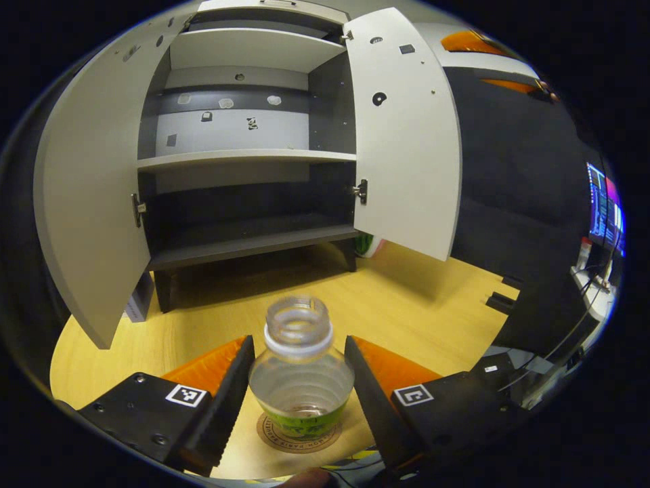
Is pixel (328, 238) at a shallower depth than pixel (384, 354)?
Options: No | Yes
No
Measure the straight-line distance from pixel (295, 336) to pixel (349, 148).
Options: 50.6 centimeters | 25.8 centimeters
50.6 centimeters
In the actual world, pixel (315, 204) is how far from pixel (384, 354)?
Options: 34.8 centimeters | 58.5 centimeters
58.5 centimeters
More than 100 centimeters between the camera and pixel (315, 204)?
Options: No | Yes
No
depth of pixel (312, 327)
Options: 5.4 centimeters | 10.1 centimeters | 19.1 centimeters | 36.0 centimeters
10.1 centimeters
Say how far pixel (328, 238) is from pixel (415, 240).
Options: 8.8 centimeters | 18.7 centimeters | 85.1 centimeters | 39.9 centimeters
18.7 centimeters
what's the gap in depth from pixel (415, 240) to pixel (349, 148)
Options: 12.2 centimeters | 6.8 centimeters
12.2 centimeters
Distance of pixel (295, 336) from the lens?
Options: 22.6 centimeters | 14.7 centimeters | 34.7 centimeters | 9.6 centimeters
9.6 centimeters
